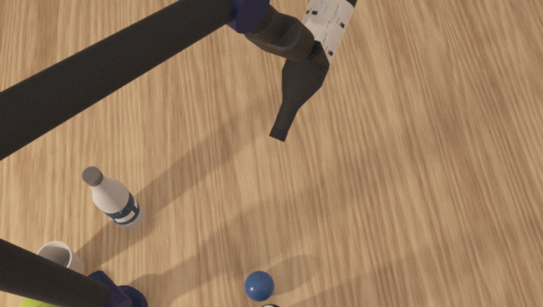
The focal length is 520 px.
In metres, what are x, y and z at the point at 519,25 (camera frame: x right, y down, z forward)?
(0.588, -0.304, 1.231)

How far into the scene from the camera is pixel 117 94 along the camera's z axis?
118.9 centimetres

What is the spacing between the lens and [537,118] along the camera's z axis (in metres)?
1.129

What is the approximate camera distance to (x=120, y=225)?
102.8cm

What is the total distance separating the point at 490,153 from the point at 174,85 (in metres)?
0.711

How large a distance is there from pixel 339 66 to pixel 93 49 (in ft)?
2.524

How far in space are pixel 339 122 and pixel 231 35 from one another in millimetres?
343

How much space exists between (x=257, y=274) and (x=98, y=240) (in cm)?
33.8

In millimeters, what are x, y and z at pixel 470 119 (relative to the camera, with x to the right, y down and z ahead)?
(433, -73, 1133)

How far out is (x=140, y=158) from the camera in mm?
1122

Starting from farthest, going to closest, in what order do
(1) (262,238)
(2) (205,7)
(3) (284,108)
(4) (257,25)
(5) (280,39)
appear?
(1) (262,238), (3) (284,108), (5) (280,39), (4) (257,25), (2) (205,7)

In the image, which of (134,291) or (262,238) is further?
(262,238)

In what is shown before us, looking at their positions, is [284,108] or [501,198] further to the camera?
[501,198]

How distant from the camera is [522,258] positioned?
39.67 inches

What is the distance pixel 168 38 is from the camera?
563 millimetres

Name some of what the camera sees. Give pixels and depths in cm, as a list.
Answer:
- bottle (114, 199): 92.1 cm
- ball (259, 286): 94.7 cm

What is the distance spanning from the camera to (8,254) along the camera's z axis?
546 mm

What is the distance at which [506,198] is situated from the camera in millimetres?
1058
